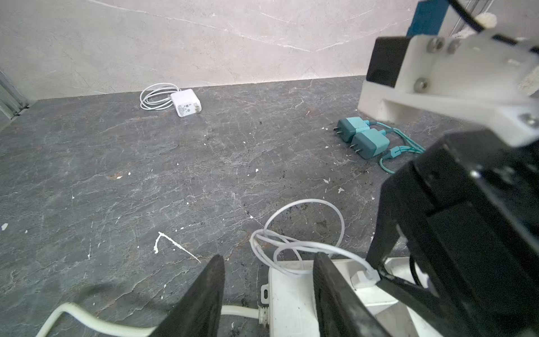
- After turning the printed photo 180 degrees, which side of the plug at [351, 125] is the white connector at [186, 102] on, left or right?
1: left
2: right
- 2: right
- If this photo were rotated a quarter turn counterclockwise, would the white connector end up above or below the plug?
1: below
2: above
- 1: below
